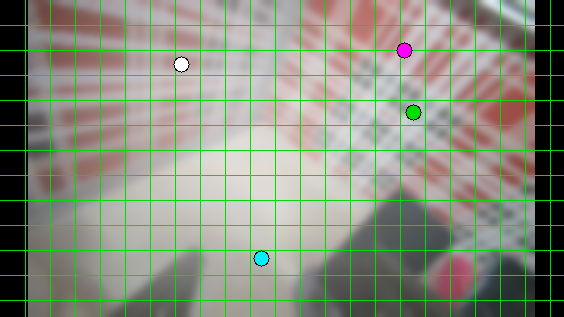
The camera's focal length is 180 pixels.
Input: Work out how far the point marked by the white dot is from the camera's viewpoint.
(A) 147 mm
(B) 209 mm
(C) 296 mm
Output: C
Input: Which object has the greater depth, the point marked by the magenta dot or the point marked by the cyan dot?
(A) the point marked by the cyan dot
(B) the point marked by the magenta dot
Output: B
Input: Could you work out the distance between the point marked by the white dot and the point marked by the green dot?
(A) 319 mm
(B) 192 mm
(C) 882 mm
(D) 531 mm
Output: D
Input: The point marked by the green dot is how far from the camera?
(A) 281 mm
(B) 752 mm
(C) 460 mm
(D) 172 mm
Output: C
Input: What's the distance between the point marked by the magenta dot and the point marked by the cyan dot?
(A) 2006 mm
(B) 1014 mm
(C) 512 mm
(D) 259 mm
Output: C
